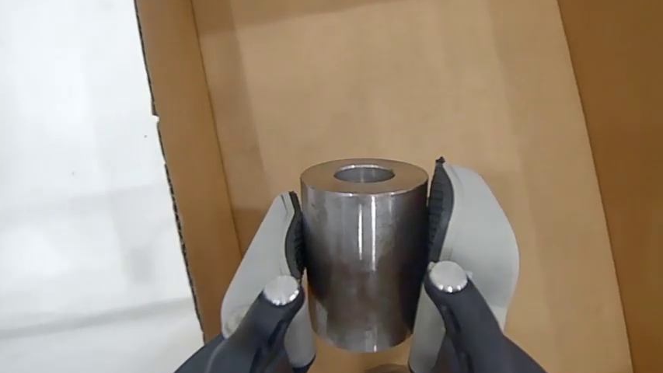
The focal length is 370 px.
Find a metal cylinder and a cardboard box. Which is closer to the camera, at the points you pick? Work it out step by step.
Metal cylinder: pixel (364, 208), depth ≈ 9.9 cm
Cardboard box: pixel (589, 12), depth ≈ 19.0 cm
Compare the depths: 9.9 < 19.0
Answer: metal cylinder
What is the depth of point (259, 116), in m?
0.19
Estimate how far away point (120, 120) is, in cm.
18.7
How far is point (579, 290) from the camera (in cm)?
20.6
